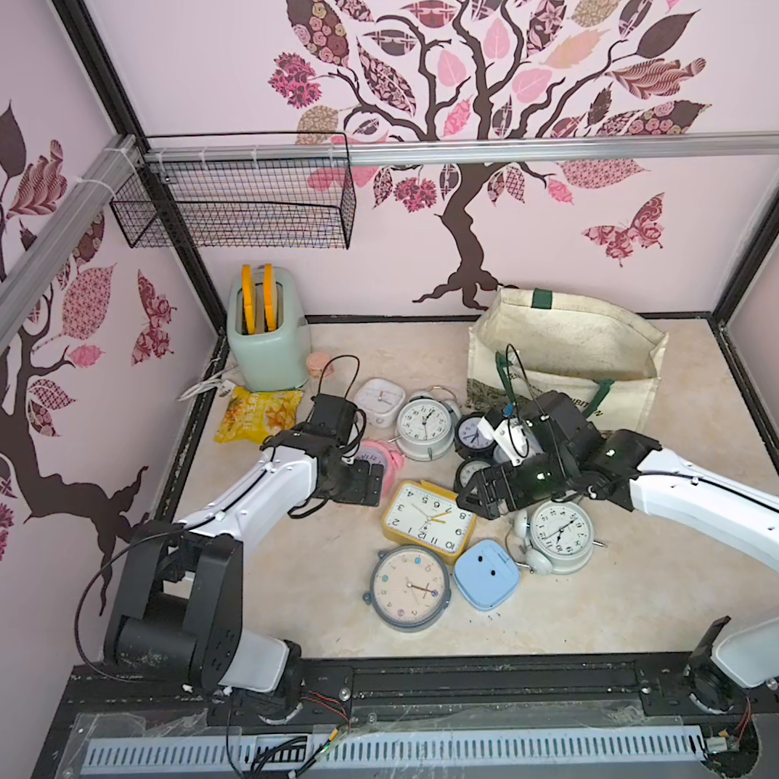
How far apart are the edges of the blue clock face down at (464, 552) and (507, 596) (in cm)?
9.3
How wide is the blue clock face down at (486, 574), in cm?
9.7
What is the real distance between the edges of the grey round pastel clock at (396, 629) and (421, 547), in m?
0.12
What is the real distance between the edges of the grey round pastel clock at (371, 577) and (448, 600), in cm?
12.6
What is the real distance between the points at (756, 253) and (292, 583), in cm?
110.9
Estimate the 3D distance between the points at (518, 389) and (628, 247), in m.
0.46
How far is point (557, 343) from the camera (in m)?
1.02
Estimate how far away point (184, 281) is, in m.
1.12
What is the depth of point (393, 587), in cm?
82.5
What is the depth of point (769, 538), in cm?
46.9
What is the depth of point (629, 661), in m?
0.78
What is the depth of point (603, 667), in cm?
78.6
